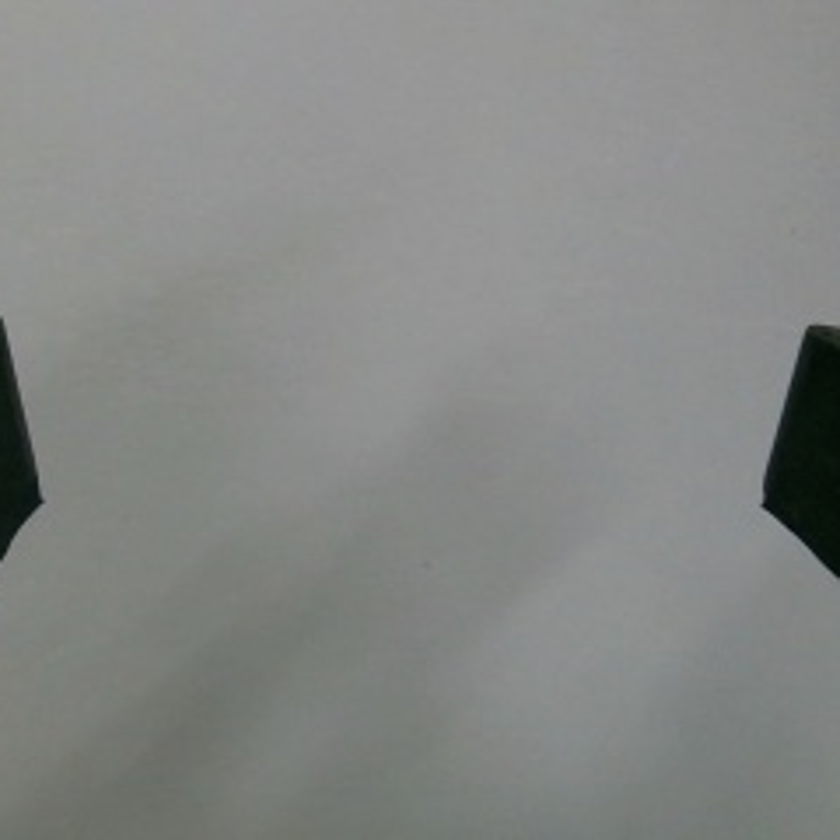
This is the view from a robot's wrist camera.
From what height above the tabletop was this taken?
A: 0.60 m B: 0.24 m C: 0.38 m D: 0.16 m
D
